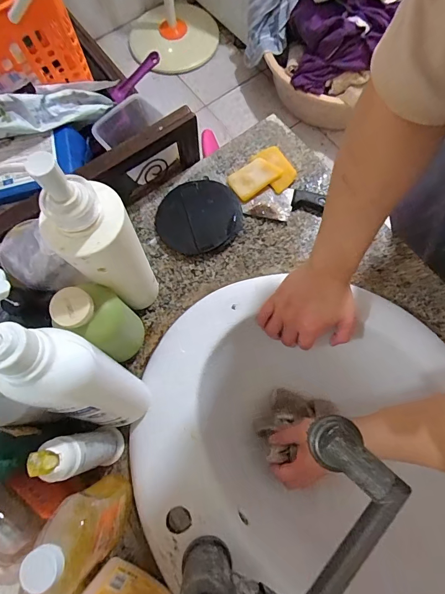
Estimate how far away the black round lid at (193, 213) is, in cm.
53.8
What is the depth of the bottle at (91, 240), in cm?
37.7
